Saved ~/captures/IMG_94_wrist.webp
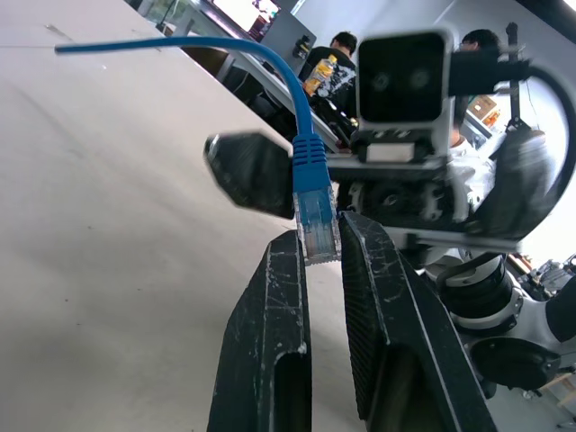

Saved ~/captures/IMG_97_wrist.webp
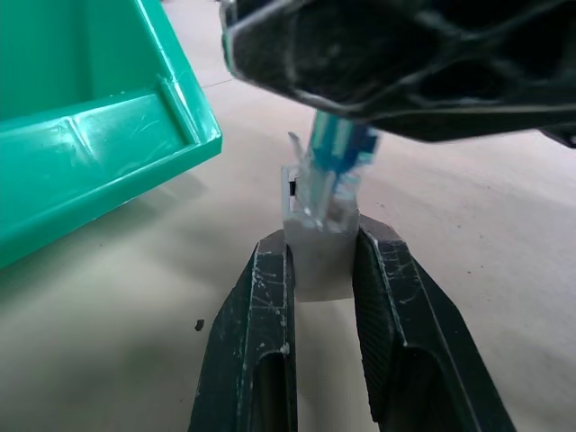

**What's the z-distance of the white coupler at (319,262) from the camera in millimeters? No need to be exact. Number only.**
85

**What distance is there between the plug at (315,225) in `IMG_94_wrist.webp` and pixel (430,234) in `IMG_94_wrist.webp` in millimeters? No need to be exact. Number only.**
83

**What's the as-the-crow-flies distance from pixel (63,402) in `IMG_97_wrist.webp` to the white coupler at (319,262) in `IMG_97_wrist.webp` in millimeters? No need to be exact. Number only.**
67

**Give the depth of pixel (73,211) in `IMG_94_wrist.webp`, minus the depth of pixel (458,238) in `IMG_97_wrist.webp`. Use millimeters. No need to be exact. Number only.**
43

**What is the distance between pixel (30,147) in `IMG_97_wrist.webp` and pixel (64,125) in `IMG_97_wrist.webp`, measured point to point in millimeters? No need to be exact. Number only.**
10

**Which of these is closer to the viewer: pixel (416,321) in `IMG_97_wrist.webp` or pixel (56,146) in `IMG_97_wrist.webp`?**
pixel (416,321) in `IMG_97_wrist.webp`

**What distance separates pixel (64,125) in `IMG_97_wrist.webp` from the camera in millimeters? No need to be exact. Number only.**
93

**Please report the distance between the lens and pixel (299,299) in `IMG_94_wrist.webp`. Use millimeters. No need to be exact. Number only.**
65

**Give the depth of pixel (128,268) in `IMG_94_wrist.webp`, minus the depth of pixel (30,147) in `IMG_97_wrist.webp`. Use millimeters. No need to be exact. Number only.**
105

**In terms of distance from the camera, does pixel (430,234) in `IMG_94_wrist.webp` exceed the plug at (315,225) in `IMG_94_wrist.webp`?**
Yep

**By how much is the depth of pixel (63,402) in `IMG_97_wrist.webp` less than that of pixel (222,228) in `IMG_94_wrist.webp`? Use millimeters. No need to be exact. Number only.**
202

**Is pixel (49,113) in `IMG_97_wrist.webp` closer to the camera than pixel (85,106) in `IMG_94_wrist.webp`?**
Yep

